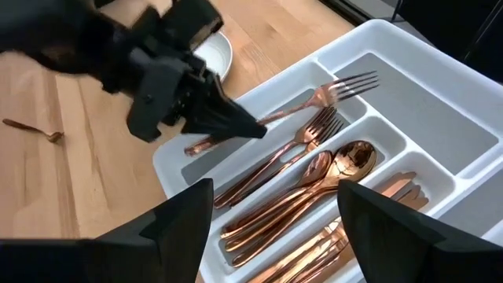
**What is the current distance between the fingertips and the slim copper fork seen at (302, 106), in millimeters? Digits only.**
235

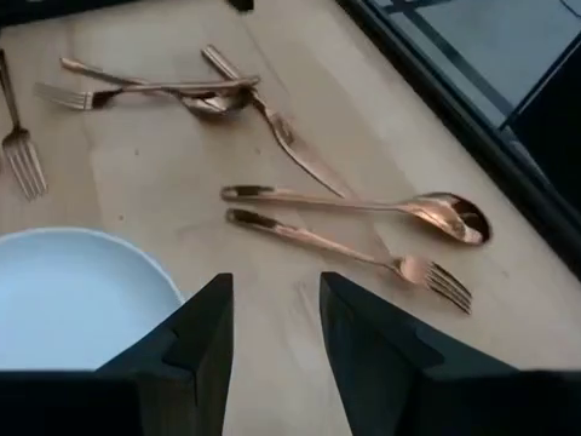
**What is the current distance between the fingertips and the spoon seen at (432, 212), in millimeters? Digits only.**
225

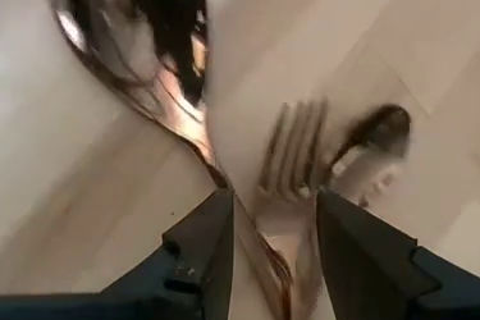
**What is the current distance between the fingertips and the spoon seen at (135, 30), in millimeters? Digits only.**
68

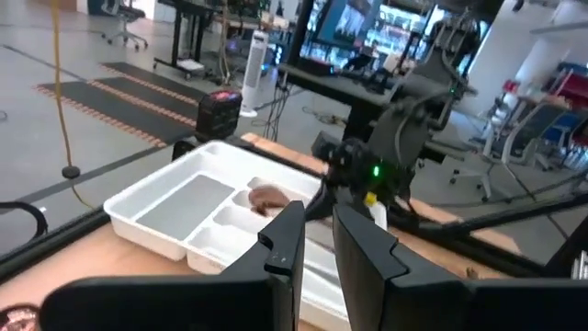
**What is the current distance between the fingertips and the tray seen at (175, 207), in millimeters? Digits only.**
446

